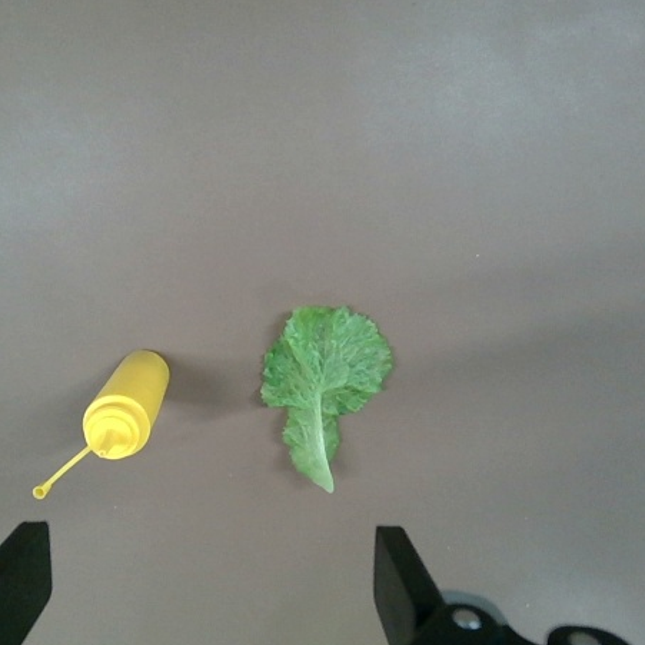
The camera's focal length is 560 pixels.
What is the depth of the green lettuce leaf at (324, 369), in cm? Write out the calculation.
Physical size ~ 13.9 cm
Endpoints: (288, 445), (352, 312)
Size in pixels = sqrt((352 - 288)**2 + (445 - 312)**2) = 148 px
Distance from the camera = focal length * physical size / size in pixels = 560 * 13.9 / 148 = 52.6 cm
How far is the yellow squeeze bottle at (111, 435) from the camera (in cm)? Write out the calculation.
Physical size ~ 4.3 cm
Endpoints: (83, 417), (135, 451)
Size in pixels = sqrt((135 - 83)**2 + (451 - 417)**2) = 62 px
Distance from the camera = focal length * physical size / size in pixels = 560 * 4.3 / 62 = 38.8 cm
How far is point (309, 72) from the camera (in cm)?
47.1
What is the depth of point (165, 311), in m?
0.515
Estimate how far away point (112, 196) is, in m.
0.491
